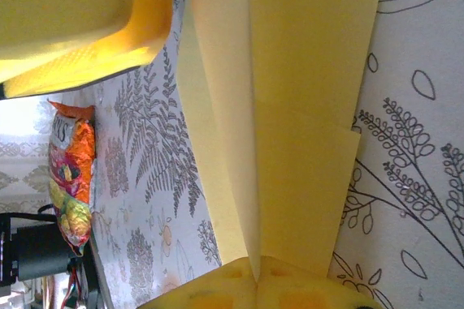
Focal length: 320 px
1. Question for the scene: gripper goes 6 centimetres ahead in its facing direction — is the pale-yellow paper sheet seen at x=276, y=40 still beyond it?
no
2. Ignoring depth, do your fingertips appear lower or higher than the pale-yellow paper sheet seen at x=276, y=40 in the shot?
lower
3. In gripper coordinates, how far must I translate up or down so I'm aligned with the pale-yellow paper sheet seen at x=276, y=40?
6.2 centimetres up
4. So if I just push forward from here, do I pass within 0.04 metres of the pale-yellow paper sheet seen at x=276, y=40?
no
